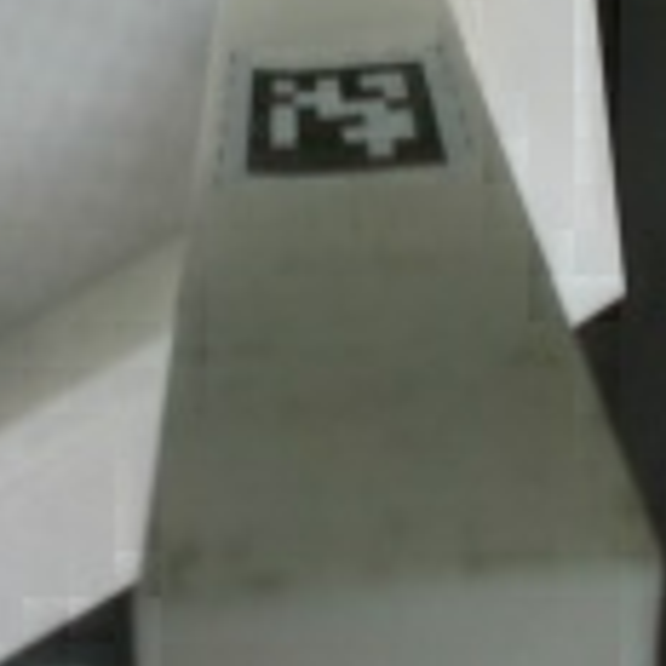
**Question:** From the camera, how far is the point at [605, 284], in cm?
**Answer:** 17.4

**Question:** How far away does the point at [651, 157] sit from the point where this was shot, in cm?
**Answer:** 19.8

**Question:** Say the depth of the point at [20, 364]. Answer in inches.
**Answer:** 7.2

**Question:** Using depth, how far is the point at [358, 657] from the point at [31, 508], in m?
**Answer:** 0.125

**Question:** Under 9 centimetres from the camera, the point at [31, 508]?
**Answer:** no

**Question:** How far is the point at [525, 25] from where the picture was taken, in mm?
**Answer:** 158

